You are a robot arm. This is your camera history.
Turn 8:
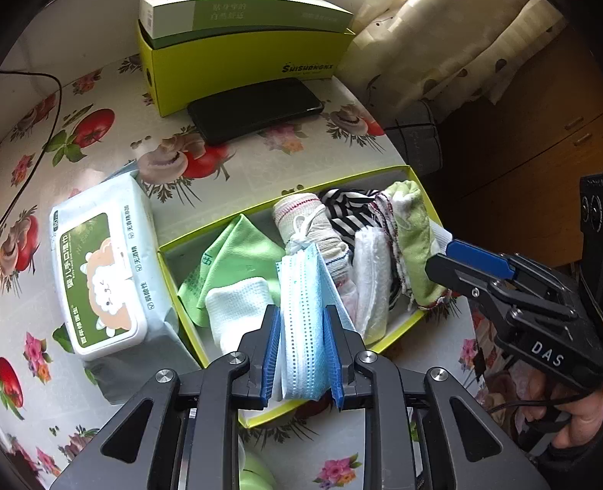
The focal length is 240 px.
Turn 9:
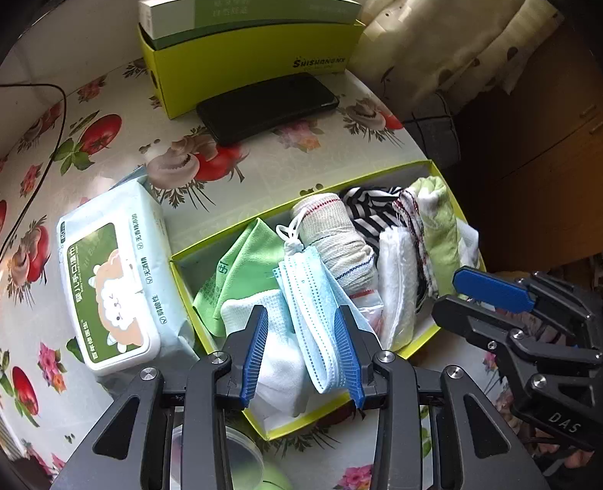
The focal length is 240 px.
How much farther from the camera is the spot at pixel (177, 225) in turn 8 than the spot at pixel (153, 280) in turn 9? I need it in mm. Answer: 75 mm.
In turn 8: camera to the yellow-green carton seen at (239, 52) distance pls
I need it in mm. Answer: 191 mm.
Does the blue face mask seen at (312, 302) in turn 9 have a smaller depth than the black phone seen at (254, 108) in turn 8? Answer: Yes.
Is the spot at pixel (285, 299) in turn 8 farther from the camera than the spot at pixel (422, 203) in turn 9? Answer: No.
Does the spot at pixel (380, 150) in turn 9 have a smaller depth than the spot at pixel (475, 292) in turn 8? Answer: No.
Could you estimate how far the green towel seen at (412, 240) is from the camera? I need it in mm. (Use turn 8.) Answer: 177 mm.
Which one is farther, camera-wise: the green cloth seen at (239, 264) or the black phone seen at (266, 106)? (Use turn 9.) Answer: The black phone.
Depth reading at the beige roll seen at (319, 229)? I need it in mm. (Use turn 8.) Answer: 180 mm.
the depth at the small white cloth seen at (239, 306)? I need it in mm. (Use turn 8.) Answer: 146 mm.
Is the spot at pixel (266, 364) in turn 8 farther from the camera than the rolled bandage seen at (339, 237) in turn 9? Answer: No.
